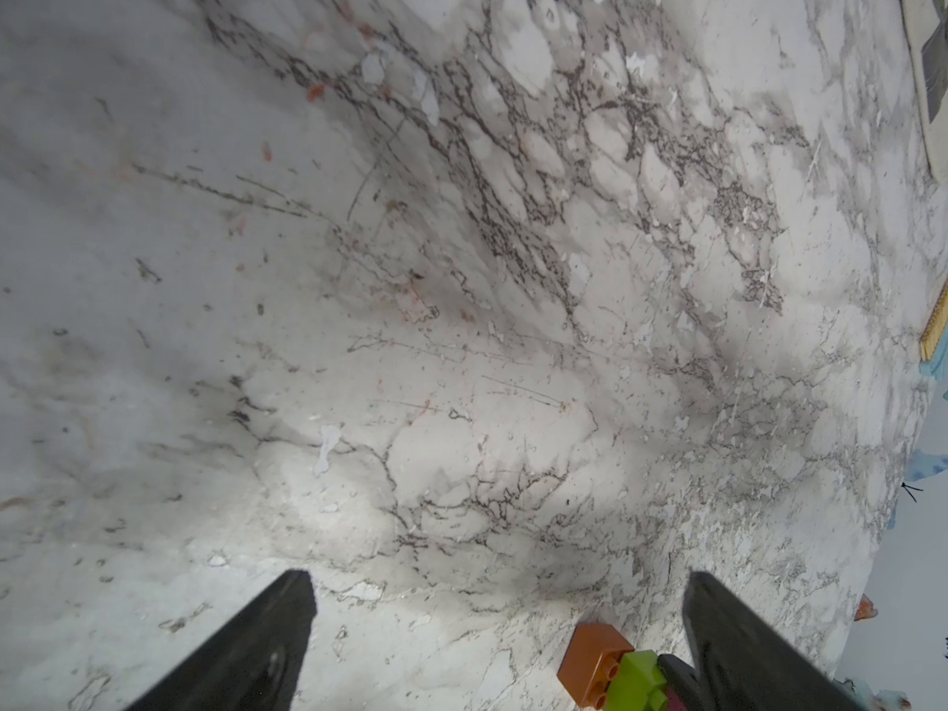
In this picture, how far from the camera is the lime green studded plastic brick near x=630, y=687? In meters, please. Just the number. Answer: 0.206
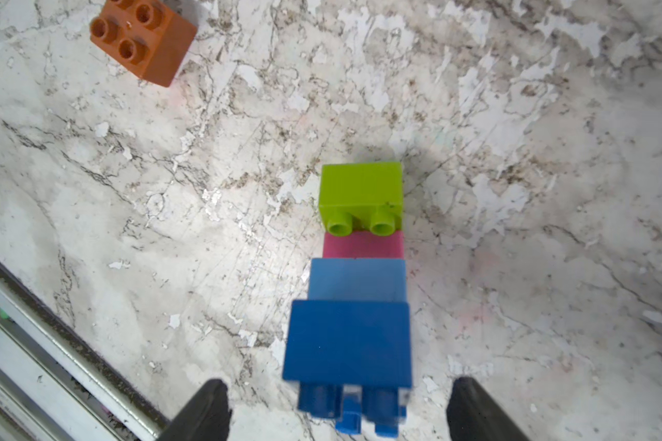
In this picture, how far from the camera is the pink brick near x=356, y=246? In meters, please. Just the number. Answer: 0.135
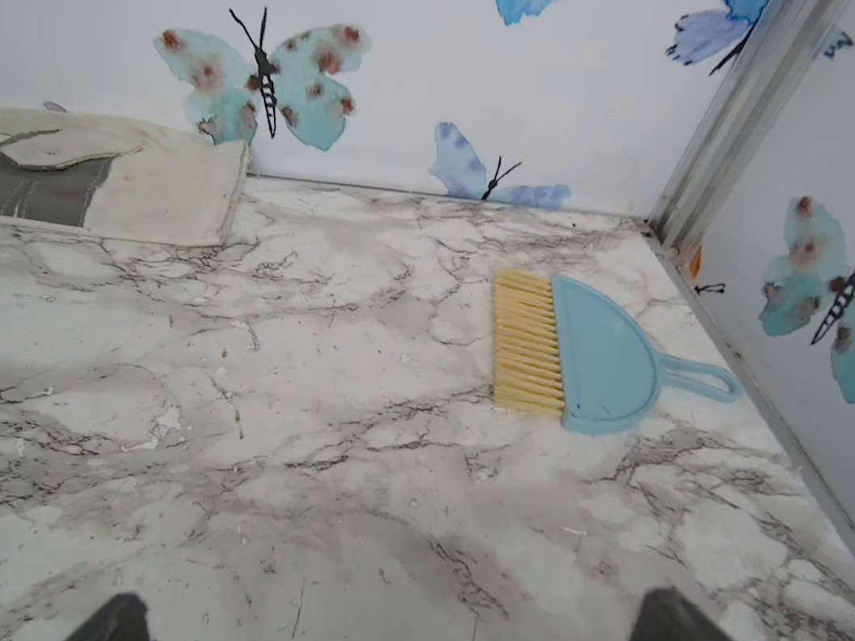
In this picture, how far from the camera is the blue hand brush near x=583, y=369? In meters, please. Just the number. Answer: 0.334
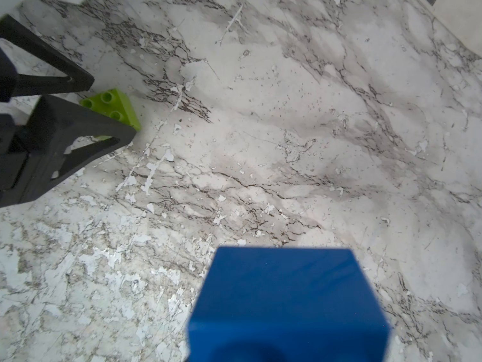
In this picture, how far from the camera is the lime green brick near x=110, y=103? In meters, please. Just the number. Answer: 0.178
